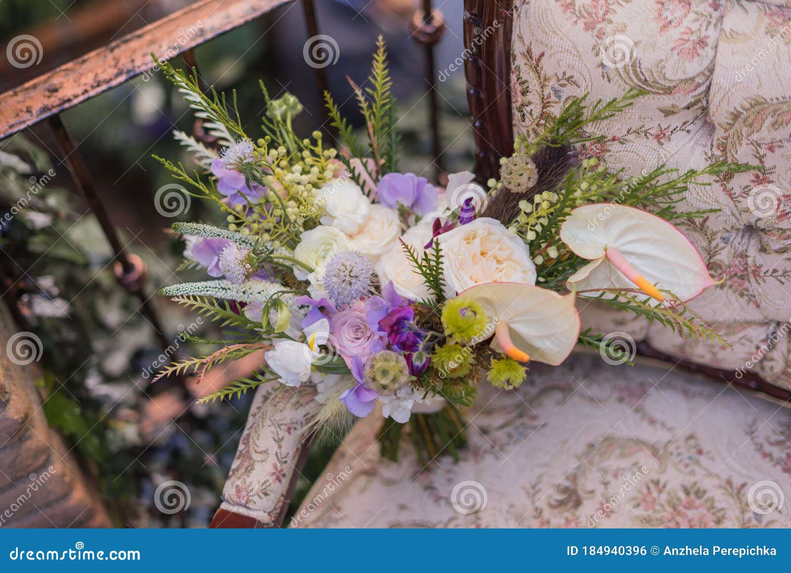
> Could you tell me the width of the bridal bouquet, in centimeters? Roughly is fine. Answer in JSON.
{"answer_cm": 38}
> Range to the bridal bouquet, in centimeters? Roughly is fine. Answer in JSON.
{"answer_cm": 61}
